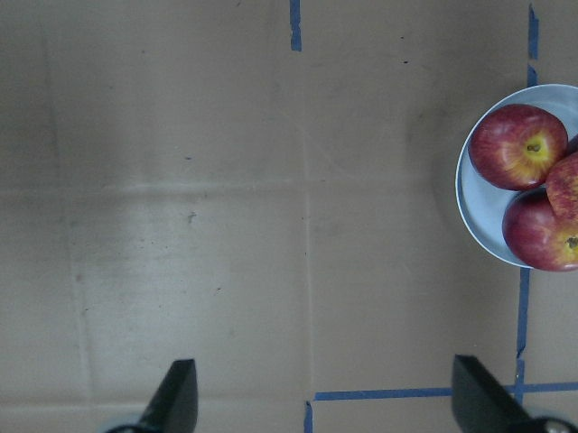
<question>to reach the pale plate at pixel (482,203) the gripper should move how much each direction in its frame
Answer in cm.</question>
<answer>right 18 cm, up 4 cm, forward 27 cm</answer>
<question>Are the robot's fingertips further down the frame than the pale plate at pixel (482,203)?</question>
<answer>yes</answer>
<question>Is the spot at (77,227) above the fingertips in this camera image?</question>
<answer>yes</answer>
